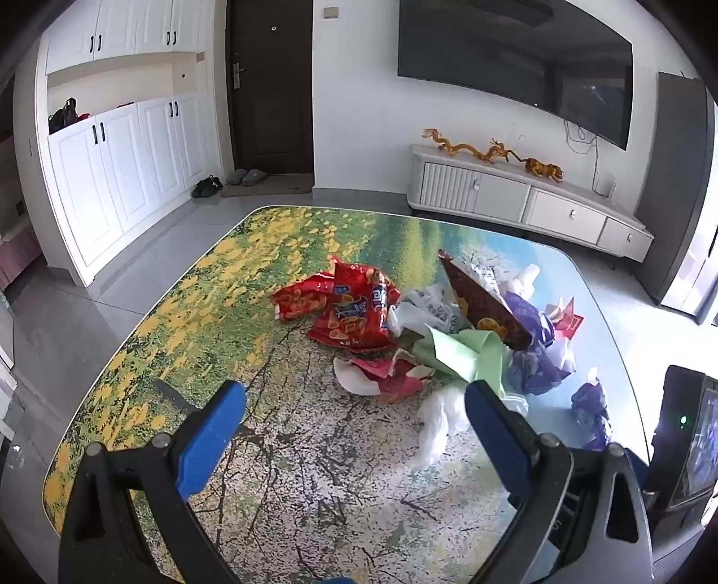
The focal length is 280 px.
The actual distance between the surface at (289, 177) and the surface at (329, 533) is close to 2.38 m.
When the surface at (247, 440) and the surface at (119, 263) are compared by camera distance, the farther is the surface at (119, 263).
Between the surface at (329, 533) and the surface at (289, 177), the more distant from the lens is the surface at (289, 177).
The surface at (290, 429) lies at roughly 0.18 m from the camera.
